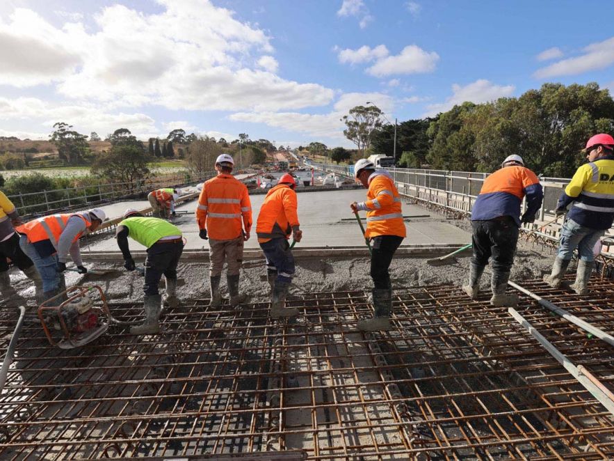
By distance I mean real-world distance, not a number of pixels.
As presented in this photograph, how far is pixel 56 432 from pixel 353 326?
9.26ft

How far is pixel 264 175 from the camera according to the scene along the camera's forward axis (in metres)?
28.0

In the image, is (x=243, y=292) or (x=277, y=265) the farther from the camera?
(x=243, y=292)

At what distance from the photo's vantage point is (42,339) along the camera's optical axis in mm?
3578

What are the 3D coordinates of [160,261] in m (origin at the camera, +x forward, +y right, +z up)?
(3.51, -1.62, -0.34)

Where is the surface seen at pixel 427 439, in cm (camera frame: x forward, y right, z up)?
(231, 86, -148)

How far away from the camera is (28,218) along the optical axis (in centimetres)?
1000

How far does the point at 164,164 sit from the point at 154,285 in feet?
203

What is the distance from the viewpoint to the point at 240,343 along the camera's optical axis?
3.48m

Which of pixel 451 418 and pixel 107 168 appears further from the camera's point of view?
pixel 107 168

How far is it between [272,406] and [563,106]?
2285 cm

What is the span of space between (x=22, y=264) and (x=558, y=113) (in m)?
23.7

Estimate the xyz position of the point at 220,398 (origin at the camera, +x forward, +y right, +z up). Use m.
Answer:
(2.78, -0.75, -1.46)

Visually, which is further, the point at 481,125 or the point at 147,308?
the point at 481,125

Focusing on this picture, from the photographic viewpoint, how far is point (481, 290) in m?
4.28

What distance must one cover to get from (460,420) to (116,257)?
5.26 metres

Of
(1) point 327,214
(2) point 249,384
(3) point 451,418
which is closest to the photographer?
(3) point 451,418

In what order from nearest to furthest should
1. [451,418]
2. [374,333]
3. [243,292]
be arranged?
[451,418], [374,333], [243,292]

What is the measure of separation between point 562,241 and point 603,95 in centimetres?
2041

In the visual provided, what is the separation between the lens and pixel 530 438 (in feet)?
6.74

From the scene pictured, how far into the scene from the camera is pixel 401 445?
7.44 ft

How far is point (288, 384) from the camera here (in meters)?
2.90

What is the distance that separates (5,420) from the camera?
2.47 metres
